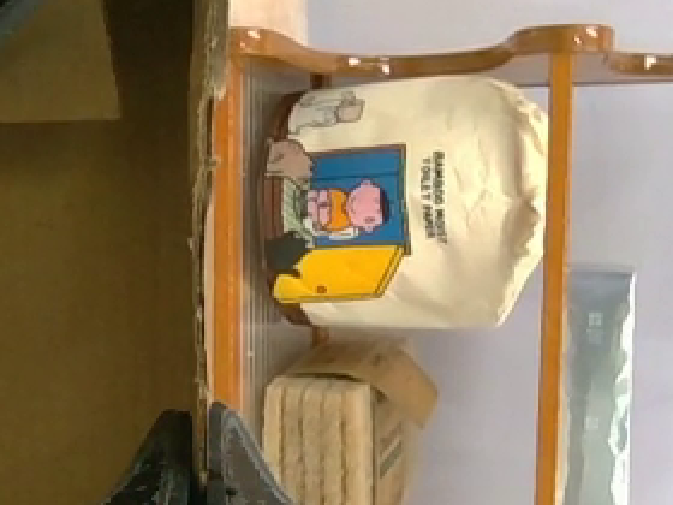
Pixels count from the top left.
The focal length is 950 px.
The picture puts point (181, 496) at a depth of 10 cm.
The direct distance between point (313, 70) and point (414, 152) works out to 7 cm.
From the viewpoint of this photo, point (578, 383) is 48 cm away.
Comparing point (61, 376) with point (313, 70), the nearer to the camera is point (61, 376).
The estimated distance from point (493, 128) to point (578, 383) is 14 cm.
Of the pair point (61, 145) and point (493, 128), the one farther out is point (493, 128).
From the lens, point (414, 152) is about 43 cm away.
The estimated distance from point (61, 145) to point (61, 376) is 4 cm.
